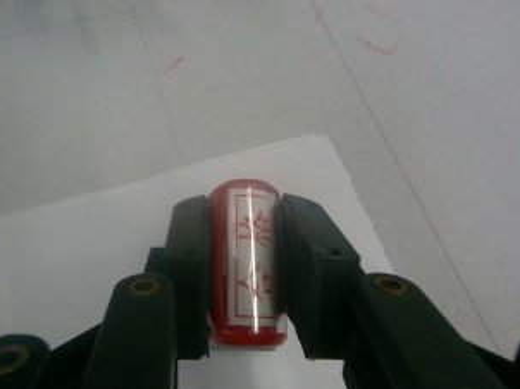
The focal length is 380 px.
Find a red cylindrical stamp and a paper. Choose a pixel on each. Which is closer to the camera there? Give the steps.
Red cylindrical stamp: pixel (245, 314), depth ≈ 8.3 cm
Paper: pixel (71, 245), depth ≈ 14.8 cm
Compare the depths: 8.3 < 14.8
Closer: red cylindrical stamp
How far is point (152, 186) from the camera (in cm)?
15.8
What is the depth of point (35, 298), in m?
0.141
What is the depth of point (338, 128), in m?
0.172
